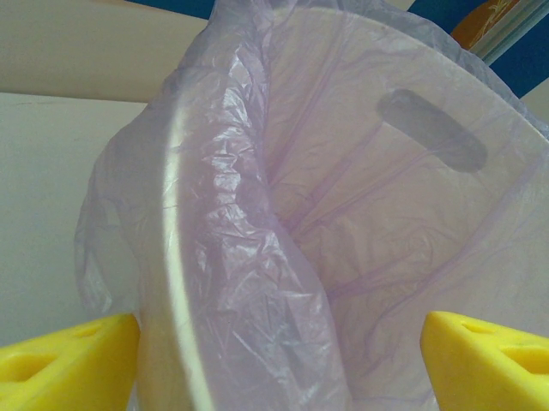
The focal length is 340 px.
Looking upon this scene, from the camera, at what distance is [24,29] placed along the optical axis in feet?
1.163

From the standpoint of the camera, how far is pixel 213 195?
0.092m

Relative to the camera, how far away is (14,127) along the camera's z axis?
14.43 inches

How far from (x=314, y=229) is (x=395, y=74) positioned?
5.89 inches

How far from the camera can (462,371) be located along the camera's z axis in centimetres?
7.5

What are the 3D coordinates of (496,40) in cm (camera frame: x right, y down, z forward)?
(44.7, -33.2, 67.4)

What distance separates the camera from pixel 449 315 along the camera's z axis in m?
0.086

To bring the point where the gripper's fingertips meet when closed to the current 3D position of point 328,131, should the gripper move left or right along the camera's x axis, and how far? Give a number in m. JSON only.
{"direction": "right", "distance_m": 0.036}

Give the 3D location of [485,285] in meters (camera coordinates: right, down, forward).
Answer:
(0.152, 0.058, 0.240)

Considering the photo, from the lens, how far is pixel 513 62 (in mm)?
675

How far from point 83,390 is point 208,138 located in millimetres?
68

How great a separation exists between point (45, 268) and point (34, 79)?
24.3 centimetres

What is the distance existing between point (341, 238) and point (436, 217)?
0.082 metres

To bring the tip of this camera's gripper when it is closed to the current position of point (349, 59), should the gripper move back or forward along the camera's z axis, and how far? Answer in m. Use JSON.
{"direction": "forward", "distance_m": 0.105}

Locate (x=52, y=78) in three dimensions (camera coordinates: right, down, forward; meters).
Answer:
(-0.274, -0.156, 0.411)

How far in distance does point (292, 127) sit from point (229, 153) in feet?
0.436

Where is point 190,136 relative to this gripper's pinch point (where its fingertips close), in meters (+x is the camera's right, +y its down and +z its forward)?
(-0.025, -0.054, 0.001)

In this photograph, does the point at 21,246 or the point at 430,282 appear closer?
the point at 430,282

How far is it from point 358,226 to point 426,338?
0.675 ft

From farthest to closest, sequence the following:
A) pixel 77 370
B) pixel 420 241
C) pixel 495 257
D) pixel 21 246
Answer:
pixel 21 246
pixel 420 241
pixel 495 257
pixel 77 370

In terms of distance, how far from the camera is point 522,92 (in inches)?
26.25

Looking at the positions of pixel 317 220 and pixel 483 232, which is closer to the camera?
pixel 483 232

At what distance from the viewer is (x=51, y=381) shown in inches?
2.39

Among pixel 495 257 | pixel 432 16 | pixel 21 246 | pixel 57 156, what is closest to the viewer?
pixel 495 257

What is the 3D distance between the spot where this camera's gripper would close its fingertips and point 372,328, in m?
0.251

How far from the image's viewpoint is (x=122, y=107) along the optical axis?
44.8 cm

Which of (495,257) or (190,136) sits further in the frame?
(495,257)
